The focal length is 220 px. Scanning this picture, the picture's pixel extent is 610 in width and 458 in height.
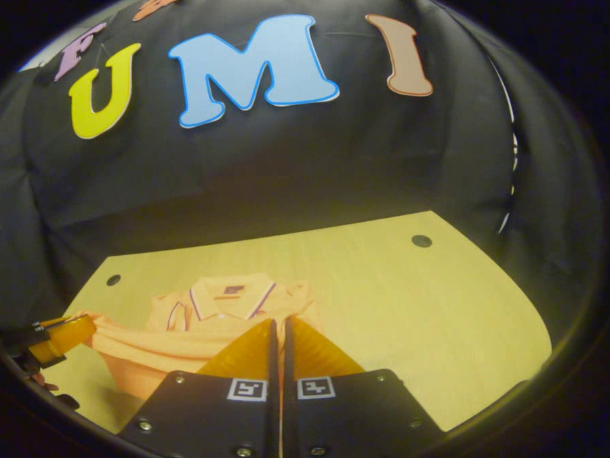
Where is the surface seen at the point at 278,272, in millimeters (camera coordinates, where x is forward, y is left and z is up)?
(430, 52, -100)

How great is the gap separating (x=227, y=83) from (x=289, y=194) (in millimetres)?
324

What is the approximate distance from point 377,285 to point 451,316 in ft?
0.528

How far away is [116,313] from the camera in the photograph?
0.993 ft

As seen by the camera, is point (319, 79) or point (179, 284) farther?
point (179, 284)

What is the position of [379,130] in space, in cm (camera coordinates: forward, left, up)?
(42.6, -17.5, 25.0)

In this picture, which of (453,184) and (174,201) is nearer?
(174,201)

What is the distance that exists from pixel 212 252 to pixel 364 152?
1.505 feet

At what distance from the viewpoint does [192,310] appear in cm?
33.2

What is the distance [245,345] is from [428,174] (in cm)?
60.8

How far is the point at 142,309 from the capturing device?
32.8 centimetres

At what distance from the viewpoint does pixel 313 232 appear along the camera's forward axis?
552 millimetres

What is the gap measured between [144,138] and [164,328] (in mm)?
475

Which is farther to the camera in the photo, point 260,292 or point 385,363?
point 260,292

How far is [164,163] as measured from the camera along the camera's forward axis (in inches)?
15.95

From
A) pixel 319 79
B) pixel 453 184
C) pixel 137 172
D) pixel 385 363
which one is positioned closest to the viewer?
pixel 385 363

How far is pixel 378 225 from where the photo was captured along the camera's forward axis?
1.813 ft

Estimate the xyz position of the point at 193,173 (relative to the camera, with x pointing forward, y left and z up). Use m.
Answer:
(0.429, 0.249, 0.145)

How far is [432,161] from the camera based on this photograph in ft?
1.606

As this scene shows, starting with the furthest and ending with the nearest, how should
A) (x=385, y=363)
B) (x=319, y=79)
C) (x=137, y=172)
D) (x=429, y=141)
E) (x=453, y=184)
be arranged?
(x=453, y=184) → (x=429, y=141) → (x=137, y=172) → (x=319, y=79) → (x=385, y=363)

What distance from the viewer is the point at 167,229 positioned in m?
0.496

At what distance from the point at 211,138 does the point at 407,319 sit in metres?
0.540

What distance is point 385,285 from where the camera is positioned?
37.4 centimetres
